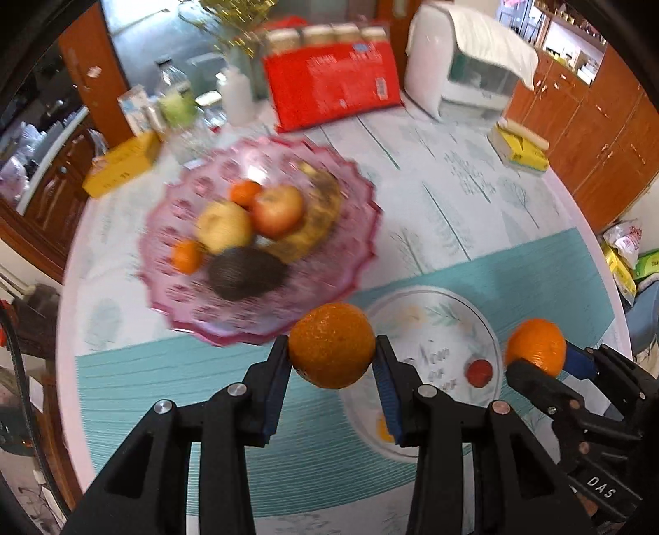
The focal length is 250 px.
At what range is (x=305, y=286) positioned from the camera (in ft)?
0.85

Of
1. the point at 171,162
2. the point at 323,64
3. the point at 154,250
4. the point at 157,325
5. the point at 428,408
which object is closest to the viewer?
the point at 428,408

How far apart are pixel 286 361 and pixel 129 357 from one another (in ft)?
0.94

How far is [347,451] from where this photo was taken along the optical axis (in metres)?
0.22

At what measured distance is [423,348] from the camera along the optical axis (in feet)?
0.86

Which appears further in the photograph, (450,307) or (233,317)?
(450,307)

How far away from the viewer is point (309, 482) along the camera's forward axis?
7.88 inches

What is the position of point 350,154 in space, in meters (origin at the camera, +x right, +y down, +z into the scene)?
(0.038, -0.208, 0.387)

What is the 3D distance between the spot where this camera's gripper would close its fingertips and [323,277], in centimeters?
12.9

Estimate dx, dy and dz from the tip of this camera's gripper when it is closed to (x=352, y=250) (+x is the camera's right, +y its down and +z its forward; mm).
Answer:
(24, -63, 119)

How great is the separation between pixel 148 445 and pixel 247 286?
0.19 meters

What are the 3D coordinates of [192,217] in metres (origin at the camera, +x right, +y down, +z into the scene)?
(-0.179, -0.082, 0.294)

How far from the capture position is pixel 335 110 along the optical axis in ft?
1.28

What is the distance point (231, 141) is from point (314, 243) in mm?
314

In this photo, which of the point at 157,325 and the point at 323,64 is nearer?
the point at 157,325

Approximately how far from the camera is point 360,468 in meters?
0.21

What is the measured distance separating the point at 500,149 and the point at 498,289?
0.35 metres

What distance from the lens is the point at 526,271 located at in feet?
1.00

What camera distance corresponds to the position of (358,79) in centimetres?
36.4

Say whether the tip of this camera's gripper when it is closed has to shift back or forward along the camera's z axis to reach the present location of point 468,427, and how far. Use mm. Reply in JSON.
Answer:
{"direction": "back", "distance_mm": 68}

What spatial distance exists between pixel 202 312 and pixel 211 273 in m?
0.04

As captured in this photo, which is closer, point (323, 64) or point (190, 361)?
point (190, 361)

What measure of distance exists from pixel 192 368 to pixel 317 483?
18.7cm

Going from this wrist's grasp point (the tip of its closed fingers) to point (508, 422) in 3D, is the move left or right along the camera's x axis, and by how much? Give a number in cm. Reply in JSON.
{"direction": "right", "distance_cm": 5.7}

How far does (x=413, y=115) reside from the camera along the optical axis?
0.46 m

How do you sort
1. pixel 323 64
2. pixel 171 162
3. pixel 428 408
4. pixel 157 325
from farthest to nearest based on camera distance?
pixel 171 162 → pixel 323 64 → pixel 157 325 → pixel 428 408

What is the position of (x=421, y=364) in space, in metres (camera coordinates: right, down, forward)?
(0.103, 0.094, 0.254)
